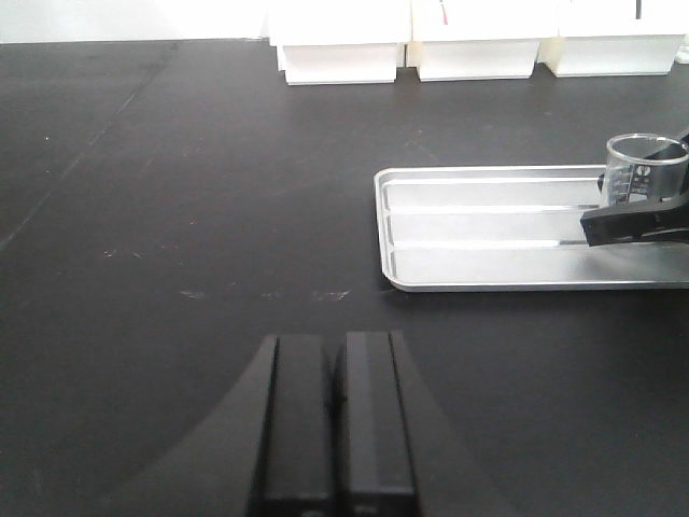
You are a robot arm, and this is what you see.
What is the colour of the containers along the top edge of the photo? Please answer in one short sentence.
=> The containers are white.
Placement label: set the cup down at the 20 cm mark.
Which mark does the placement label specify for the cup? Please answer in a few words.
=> The 20 cm mark
Is the spot at pixel (x=327, y=480) or the spot at pixel (x=337, y=236) the nearer one?
=> spot at pixel (x=327, y=480)
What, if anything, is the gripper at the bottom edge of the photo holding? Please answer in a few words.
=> Nothing; it is empty.
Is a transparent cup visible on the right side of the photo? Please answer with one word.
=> Yes
